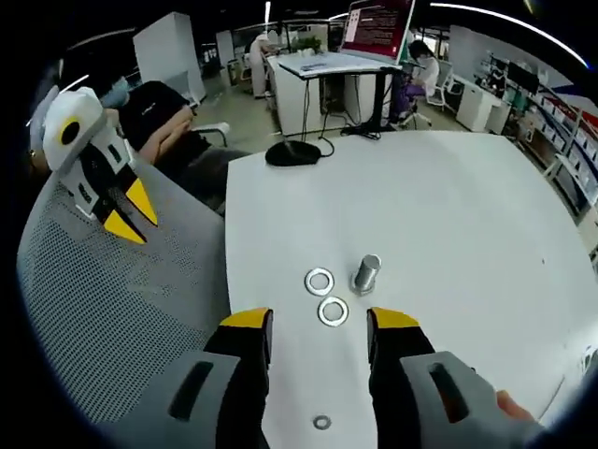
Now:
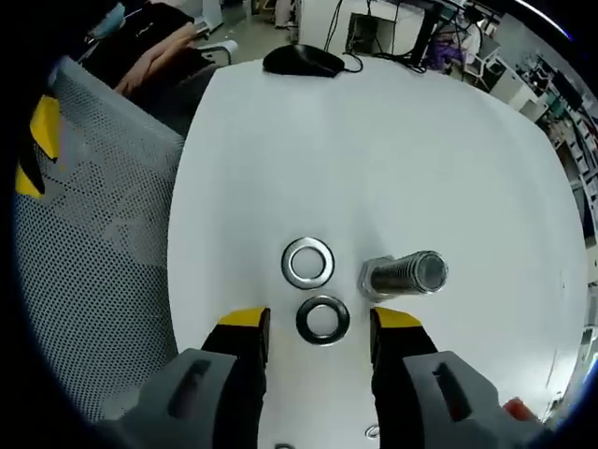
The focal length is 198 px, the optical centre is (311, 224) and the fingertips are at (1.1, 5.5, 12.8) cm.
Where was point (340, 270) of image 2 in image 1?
[338, 282]
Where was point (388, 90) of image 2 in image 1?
[354, 164]
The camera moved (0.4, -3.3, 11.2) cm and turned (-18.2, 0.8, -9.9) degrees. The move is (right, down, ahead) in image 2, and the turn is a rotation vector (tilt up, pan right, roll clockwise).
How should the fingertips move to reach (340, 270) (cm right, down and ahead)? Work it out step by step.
Same point in image 1: (338, 282)
Lens distortion: small
Without the rotation = (338, 282) rotated by (18.2, -0.8, 9.9) degrees = (329, 221)
Parallax in y = 221 − 270 = -49 px
Pixels from centre = 221 − 224 = -3 px
Depth = (focal length × move down − pixels from centre × move ahead) / parallax = (198 × (-3.3) − (-3) × 11.2) / (-49) = (-653.4 − (-33.6)) / (-49) = -619.8 / (-49) = 12.6 cm
Right of the camera = (x − centre x) × depth / focal length = (340 − 311) × 12.6 / 198 = 1.8 cm
Down from the camera = (y − centre y) × depth / focal length = (270 − 224) × 12.6 / 198 = 2.9 cm
From the fingertips = (right, down, depth) − fingertips = (1.8, 2.9, 12.6) − (1.1, 5.5, 12.8) = (0.7, -2.6, -0.2) cm
Between the fingers? no
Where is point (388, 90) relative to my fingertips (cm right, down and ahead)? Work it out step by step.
Same point in image 1: (354, 164)
Lens distortion: too large to triangulate
Estimated depth ≈ 20.6 cm
Right of the camera ≈ 10.3 cm
Down from the camera ≈ -18.1 cm
From the fingertips = (right, down, depth) − fingertips = (10.3, -18.1, 20.6) − (1.1, 5.5, 12.8) = (9.2, -23.6, 7.8) cm
Between the fingers? no
